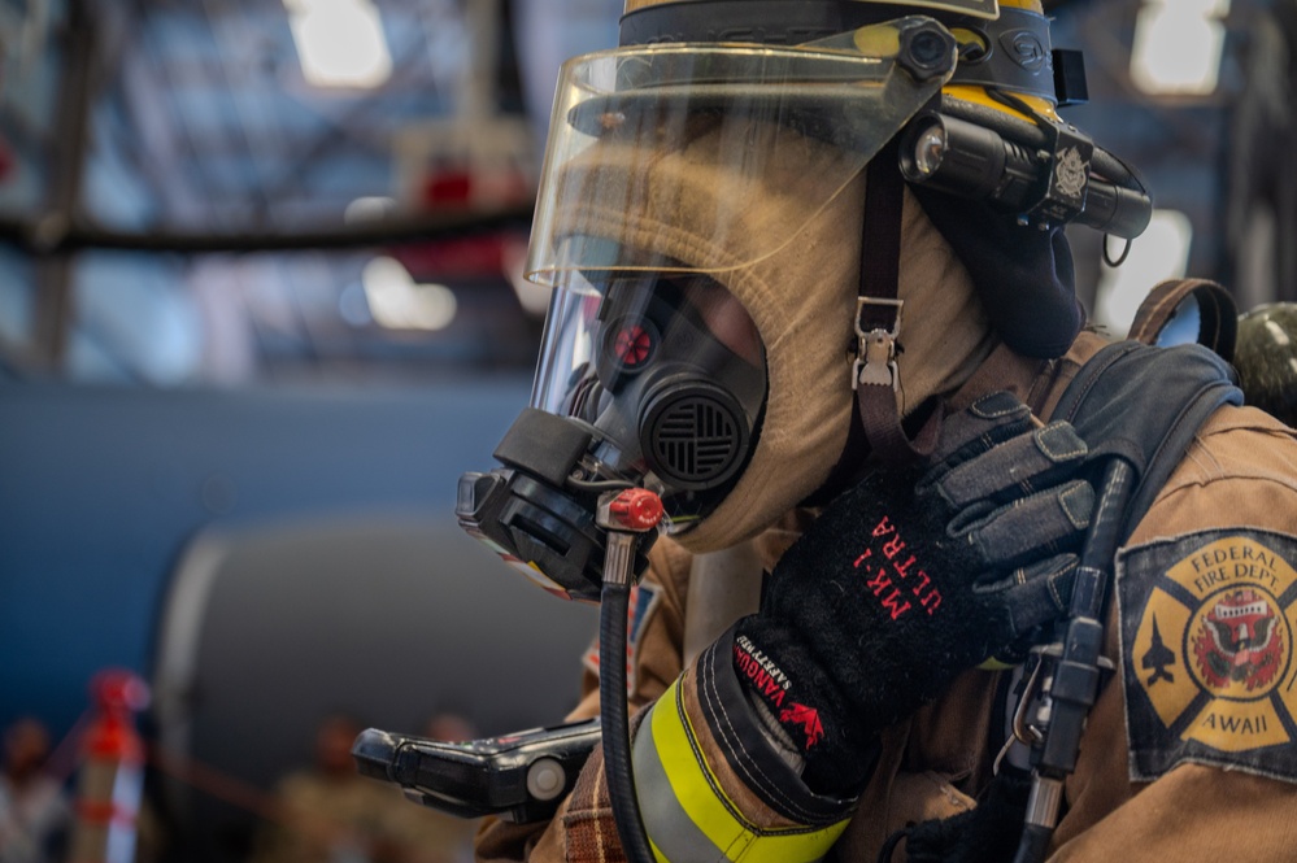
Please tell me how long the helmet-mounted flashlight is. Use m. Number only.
0.14

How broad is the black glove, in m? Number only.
0.12

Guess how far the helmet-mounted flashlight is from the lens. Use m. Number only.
1.26

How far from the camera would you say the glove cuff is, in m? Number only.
1.23

